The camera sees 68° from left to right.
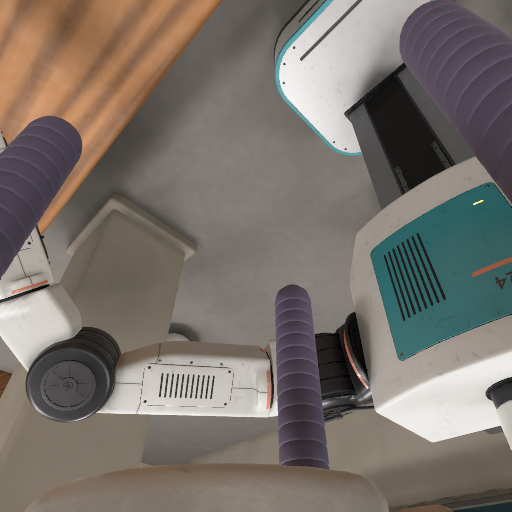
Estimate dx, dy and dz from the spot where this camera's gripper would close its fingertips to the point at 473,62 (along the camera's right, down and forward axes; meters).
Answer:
(0.040, -0.005, -0.070)

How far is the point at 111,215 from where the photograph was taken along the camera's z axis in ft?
5.913

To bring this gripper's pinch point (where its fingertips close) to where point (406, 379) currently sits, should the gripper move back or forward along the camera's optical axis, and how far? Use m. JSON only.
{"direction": "forward", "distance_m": 0.305}

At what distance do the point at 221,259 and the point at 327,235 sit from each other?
2.036 feet

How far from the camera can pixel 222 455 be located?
4429mm

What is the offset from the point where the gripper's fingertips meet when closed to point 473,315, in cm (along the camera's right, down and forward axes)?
(23.9, 9.5, 27.5)

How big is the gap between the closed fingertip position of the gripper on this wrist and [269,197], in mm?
1750

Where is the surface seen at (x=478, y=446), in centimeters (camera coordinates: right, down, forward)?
(154.9, 132.6, 262.0)

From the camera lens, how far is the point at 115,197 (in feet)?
5.959

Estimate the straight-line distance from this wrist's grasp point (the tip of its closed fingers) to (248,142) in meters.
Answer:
1.592

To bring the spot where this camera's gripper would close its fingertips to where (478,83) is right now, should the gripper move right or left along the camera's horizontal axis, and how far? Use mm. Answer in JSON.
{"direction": "right", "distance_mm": 39}

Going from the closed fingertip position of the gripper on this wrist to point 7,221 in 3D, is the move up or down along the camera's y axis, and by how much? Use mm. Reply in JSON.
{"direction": "down", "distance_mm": 22}

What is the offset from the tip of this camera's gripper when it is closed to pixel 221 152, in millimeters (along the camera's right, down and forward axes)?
(-155, -437, 1558)

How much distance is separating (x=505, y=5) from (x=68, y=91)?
1445mm

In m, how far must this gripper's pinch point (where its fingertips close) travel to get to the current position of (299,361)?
0.073

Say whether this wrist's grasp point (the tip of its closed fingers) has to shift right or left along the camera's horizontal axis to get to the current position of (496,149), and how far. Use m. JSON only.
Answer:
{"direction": "right", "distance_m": 0.037}

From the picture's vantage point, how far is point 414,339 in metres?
0.454

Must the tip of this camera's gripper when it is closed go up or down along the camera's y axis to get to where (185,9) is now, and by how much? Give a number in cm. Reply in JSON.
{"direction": "up", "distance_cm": 34.8}

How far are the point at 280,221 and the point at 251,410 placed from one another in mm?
1496

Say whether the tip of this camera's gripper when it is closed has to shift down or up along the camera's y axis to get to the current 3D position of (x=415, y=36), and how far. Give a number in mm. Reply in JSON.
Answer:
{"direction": "up", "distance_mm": 23}
